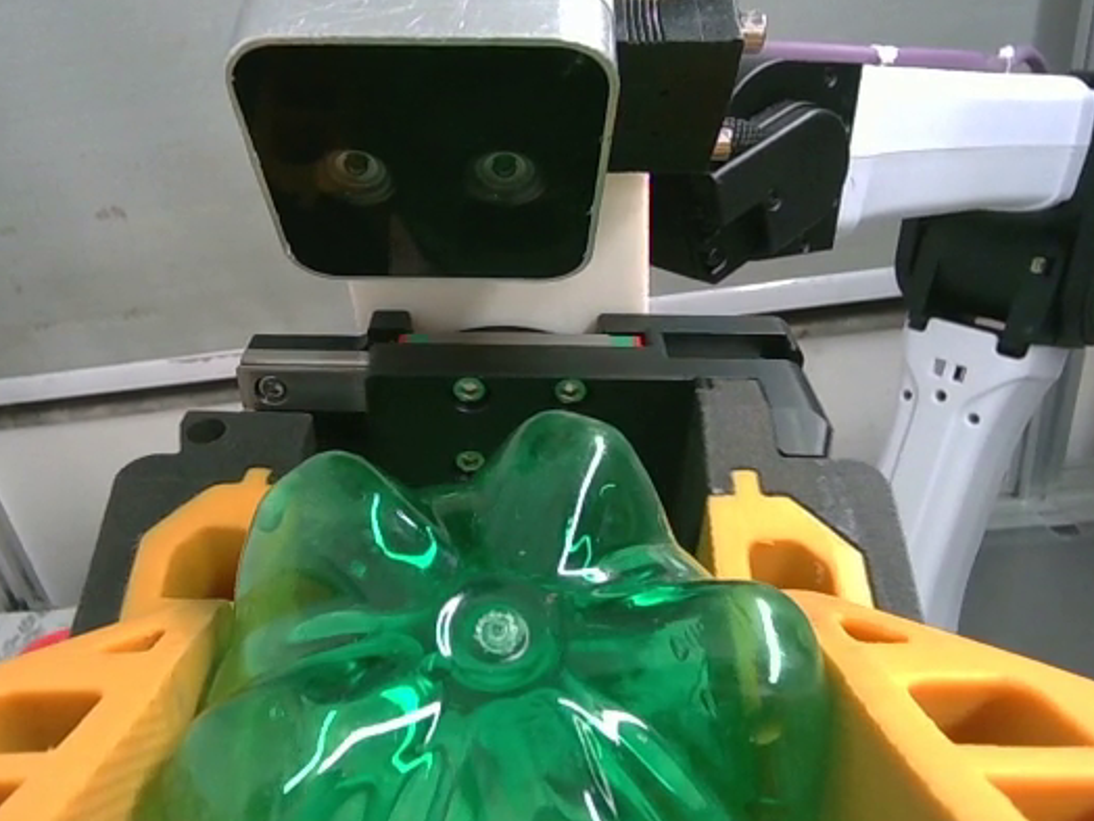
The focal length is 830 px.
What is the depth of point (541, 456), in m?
0.091
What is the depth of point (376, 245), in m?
0.115
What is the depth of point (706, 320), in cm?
14.6
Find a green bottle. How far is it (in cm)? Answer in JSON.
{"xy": [497, 652], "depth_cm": 7.0}
